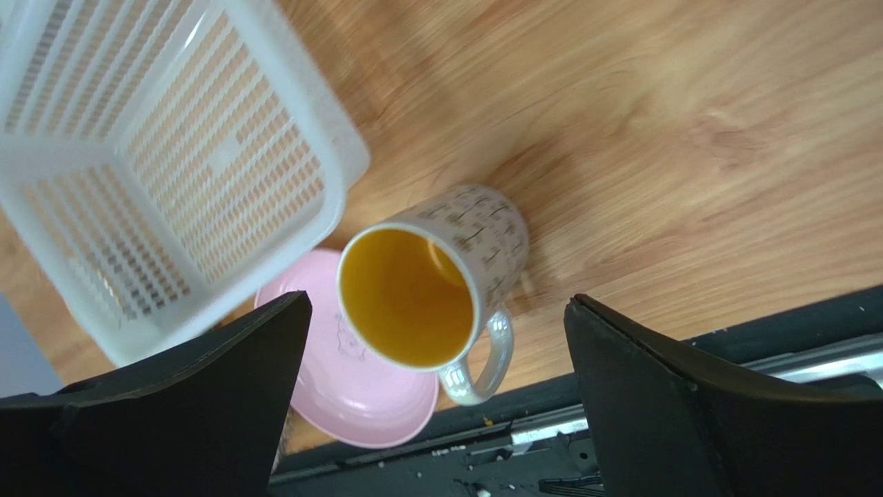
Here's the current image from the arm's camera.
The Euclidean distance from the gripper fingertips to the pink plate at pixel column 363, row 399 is 334mm.
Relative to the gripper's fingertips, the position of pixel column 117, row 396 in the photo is lower.
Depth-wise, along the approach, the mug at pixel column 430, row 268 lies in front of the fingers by 124mm.
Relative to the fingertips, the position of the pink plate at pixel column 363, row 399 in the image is lower.
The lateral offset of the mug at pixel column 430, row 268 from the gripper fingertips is 4mm left.
